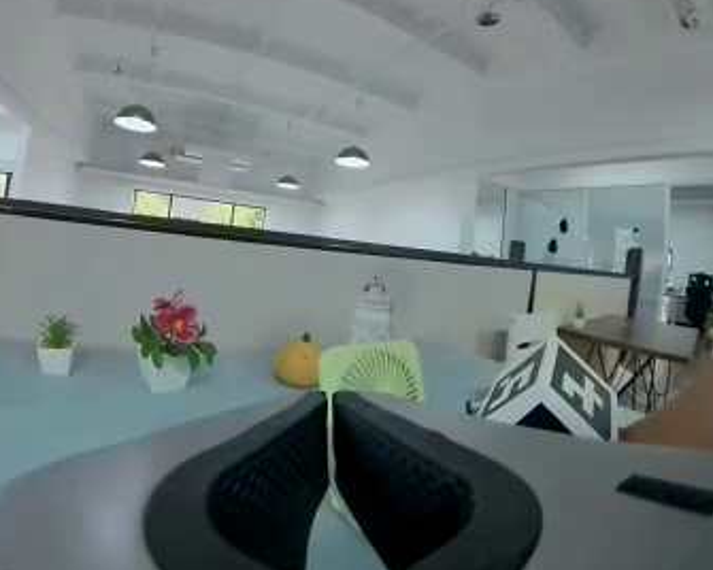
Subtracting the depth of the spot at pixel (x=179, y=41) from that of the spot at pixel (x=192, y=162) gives 212 cm.
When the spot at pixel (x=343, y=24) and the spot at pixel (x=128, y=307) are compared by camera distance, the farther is the spot at pixel (x=343, y=24).
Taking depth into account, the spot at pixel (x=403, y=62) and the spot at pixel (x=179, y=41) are 301 cm apart.
